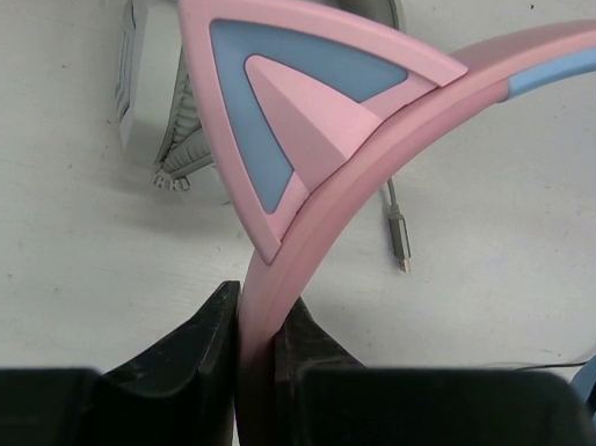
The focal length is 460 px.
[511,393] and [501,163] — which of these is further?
[501,163]

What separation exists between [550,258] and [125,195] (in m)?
0.364

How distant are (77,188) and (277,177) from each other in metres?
0.284

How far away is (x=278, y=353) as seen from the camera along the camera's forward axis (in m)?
0.088

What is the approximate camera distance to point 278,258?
0.095 metres

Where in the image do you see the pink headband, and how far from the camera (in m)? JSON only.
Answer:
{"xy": [366, 162], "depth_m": 0.087}

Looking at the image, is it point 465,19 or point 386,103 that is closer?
point 386,103

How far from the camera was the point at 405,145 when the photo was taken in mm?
87

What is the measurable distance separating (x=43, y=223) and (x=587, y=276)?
1.516 feet

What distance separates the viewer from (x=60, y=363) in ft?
1.104

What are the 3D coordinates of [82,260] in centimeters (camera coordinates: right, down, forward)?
(-16.1, 2.8, 33.2)

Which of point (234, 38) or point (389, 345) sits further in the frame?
point (389, 345)

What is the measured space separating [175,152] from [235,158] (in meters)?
0.184

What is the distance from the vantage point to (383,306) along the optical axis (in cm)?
38.4

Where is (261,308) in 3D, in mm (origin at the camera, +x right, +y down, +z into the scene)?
(-8, 19, 99)

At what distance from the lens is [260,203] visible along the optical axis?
0.300 ft

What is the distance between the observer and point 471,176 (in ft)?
1.268

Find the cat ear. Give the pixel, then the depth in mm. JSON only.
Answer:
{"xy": [309, 88], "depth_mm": 85}

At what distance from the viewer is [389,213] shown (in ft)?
1.217
